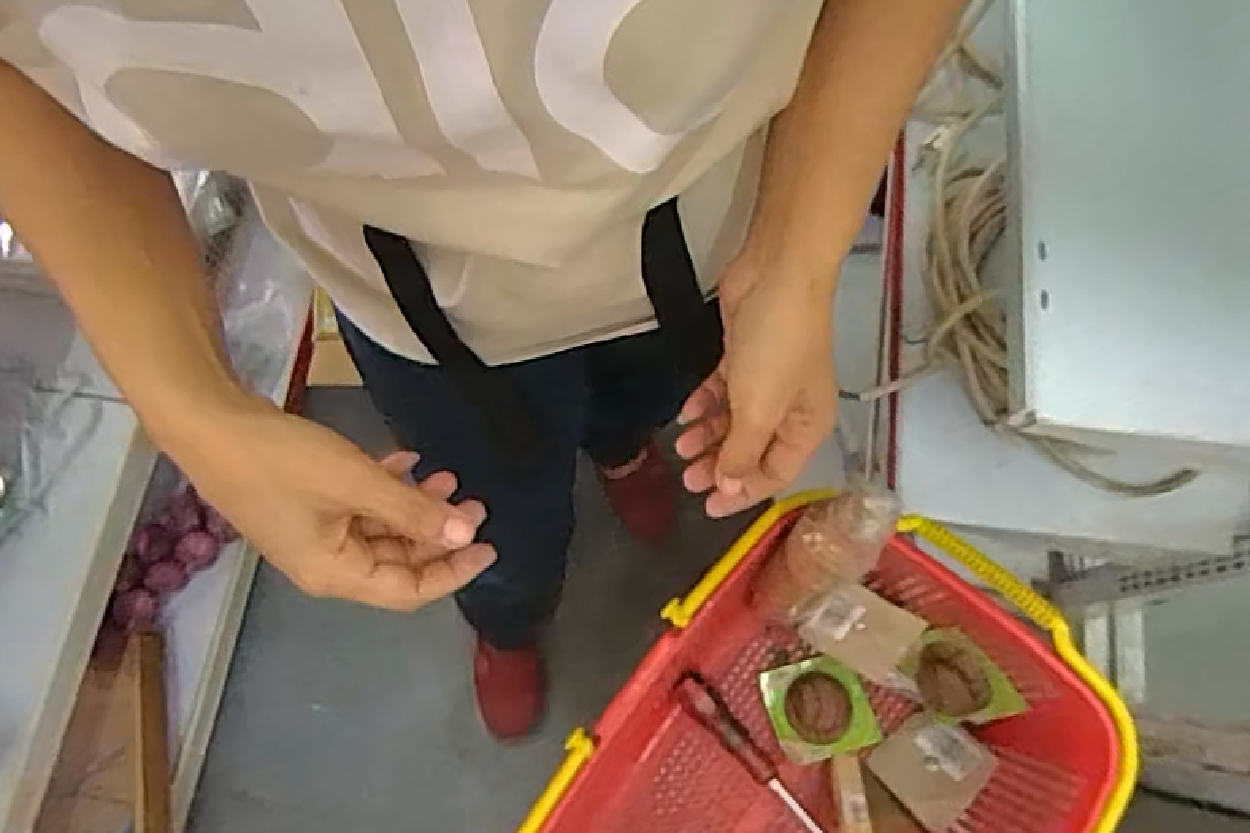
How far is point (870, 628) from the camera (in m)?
0.738
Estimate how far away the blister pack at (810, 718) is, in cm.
77.6
